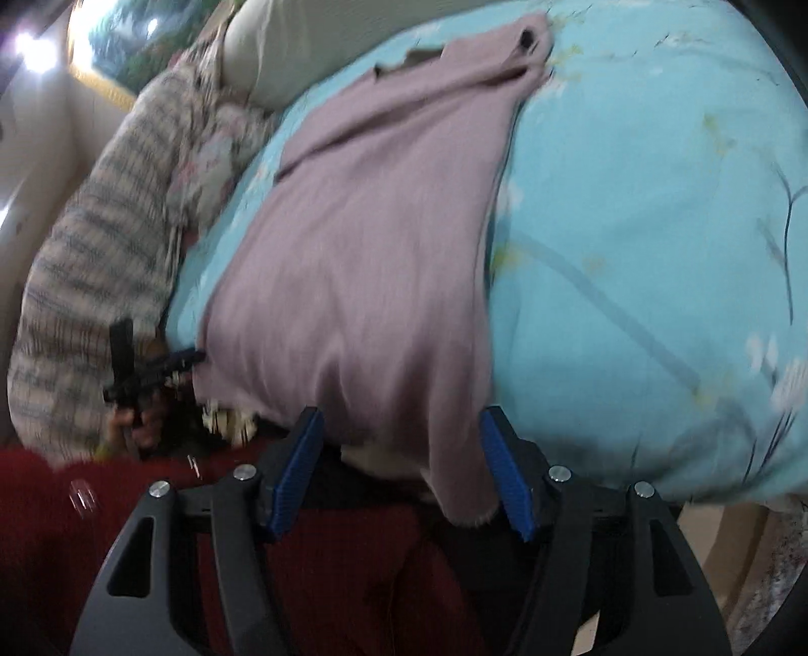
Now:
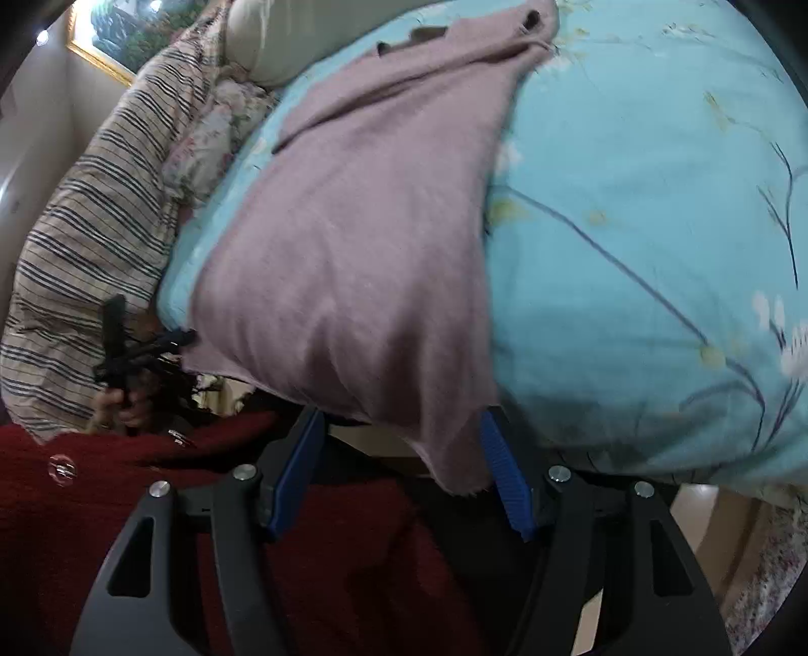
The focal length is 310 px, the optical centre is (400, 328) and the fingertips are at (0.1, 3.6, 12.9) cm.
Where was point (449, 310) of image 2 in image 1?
[454, 355]
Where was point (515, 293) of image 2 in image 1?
[517, 342]
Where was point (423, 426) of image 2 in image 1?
[430, 456]
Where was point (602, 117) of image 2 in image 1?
[599, 149]
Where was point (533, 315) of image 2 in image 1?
[533, 362]
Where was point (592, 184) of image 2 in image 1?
[590, 224]
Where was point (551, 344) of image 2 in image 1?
[551, 389]
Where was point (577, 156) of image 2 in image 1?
[576, 194]
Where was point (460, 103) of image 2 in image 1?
[460, 133]
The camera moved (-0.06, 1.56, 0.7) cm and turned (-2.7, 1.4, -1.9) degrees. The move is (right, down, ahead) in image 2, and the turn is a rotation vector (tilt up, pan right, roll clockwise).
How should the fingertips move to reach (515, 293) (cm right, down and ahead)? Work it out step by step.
Same point in image 1: (517, 342)
Lens distortion: small
Without the rotation = (517, 342) rotated by (2.7, -1.4, 1.9) degrees = (508, 331)
Disparity in y = 331 - 293 = 38 px
Pixels from centre = 331 - 328 = 3 px
Depth = (focal length * move down - pixels from centre * move ahead) / disparity = (310 * 1.56 - 3 * 0.7) / 38 = (483.6 - 2.1) / 38 = 481.5 / 38 = 12.7 cm
Right of the camera: about 5.0 cm
Down from the camera: about -1.5 cm
Offset = (right, down, depth) - fingertips = (5.0, -1.5, 12.7) - (0.1, 3.6, 12.9) = (4.9, -5.1, -0.2) cm
Would the fingertips close on that exact spot? no
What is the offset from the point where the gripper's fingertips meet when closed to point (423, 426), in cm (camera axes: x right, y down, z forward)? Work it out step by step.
Same point in image 1: (430, 456)
Lens distortion: too large to triangulate
Depth: about 15.4 cm
Right of the camera = (x - centre x) * depth / focal length = (423 - 400) * 15.4 / 310 = 1.1 cm
Down from the camera = (y - centre y) * depth / focal length = (426 - 328) * 15.4 / 310 = 4.9 cm
Offset = (right, down, depth) - fingertips = (1.1, 4.9, 15.4) - (0.1, 3.6, 12.9) = (1.0, 1.3, 2.5) cm
Would the fingertips close on that exact spot? no
